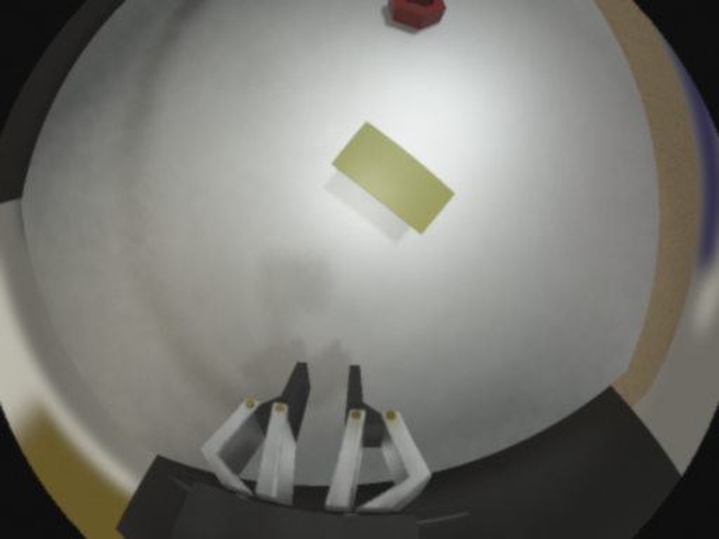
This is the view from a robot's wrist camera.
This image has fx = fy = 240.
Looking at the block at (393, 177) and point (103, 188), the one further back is point (103, 188).
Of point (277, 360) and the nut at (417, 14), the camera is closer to the nut at (417, 14).
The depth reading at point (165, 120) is 13.3 centimetres.
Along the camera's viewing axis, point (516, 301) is 17.8 centimetres out.
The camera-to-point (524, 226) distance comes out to 15.8 centimetres.
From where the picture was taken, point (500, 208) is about 15.5 centimetres away.
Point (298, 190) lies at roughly 15.6 centimetres from the camera.
